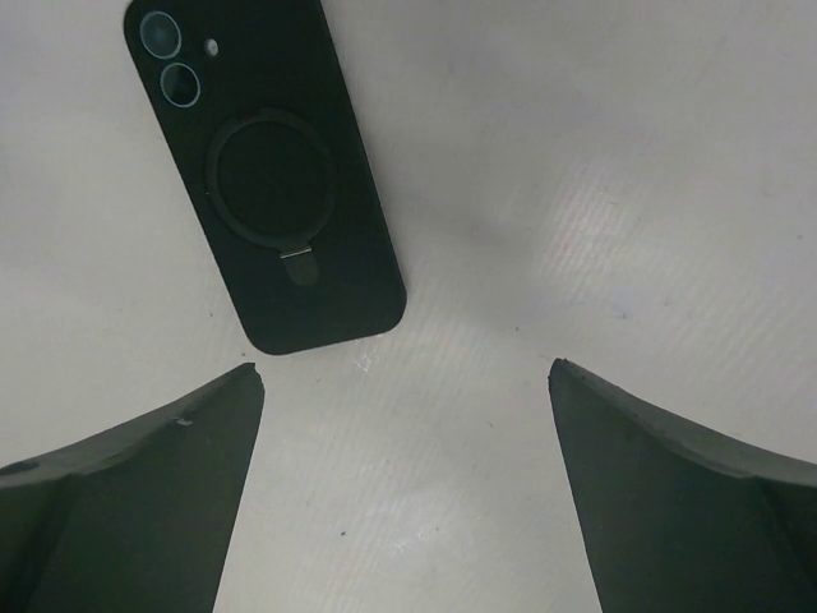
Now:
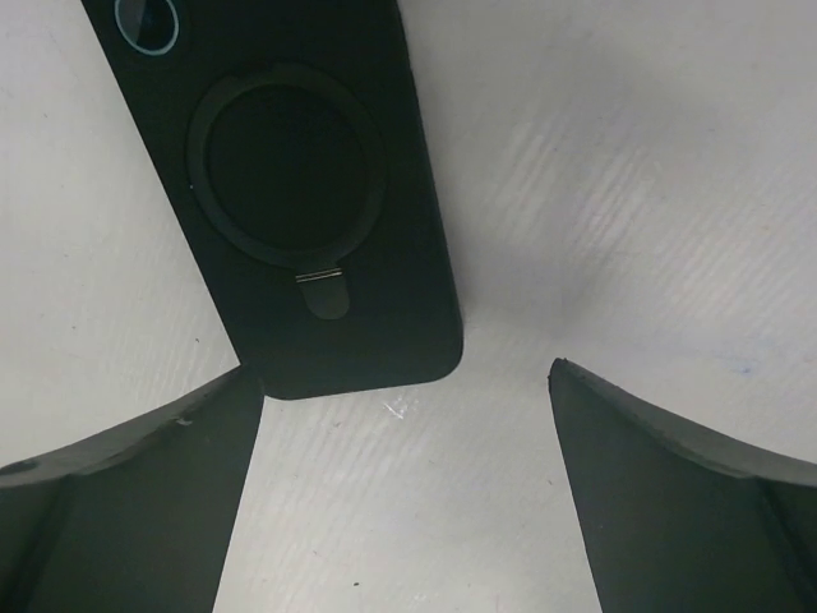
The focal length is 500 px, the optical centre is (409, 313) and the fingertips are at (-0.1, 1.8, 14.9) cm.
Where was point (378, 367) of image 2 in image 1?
[343, 323]
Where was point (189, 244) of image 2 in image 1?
[206, 236]
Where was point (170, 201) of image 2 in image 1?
[192, 203]
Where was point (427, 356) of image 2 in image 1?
[378, 311]
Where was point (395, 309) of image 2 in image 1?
[351, 275]
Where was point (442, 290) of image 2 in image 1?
[385, 259]
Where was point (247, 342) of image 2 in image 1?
[247, 310]
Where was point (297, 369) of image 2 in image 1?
[283, 328]
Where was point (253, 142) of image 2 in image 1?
[248, 160]
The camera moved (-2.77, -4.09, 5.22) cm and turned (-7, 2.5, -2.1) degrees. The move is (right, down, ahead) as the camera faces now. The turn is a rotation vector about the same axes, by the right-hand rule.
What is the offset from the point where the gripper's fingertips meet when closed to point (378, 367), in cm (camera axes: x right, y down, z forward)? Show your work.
Match in image 1: (343, 323)
Lens distortion: small
With the camera's turn undone = (343, 323) rotated by (7, -2.5, 2.1) degrees = (321, 259)
Parallax in y = 259 − 367 = -108 px
Pixels from centre = 259 − 313 = -54 px
Depth = (focal length × move down − pixels from centre × move ahead) / parallax = (500 × (-4.09) − (-54) × 5.22) / (-108) = (-2045 − (-281.88)) / (-108) = -1763.12 / (-108) = 16.3 cm
Right of the camera = (x − centre x) × depth / focal length = (378 − 409) × 16.3 / 500 = -1.0 cm
Down from the camera = (y − centre y) × depth / focal length = (367 − 313) × 16.3 / 500 = 1.8 cm
Offset = (right, down, depth) − fingertips = (-1.0, 1.8, 16.3) − (-0.1, 1.8, 14.9) = (-0.9, 0.0, 1.4) cm
Between the fingers? maybe
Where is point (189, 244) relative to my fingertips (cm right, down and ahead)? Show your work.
Match in image 1: (206, 236)
Lens distortion: small
With the camera's turn undone = (206, 236) rotated by (7, -2.5, 2.1) degrees = (178, 162)
Parallax in y = 162 − 244 = -82 px
Pixels from centre = 162 − 313 = -151 px
Depth = (focal length × move down − pixels from centre × move ahead) / parallax = (500 × (-4.09) − (-151) × 5.22) / (-82) = (-2045 − (-788.22)) / (-82) = -1256.78 / (-82) = 15.3 cm
Right of the camera = (x − centre x) × depth / focal length = (189 − 409) × 15.3 / 500 = -6.7 cm
Down from the camera = (y − centre y) × depth / focal length = (244 − 313) × 15.3 / 500 = -2.1 cm
Offset = (right, down, depth) − fingertips = (-6.7, -2.1, 15.3) − (-0.1, 1.8, 14.9) = (-6.6, -3.9, 0.4) cm
Between the fingers? no
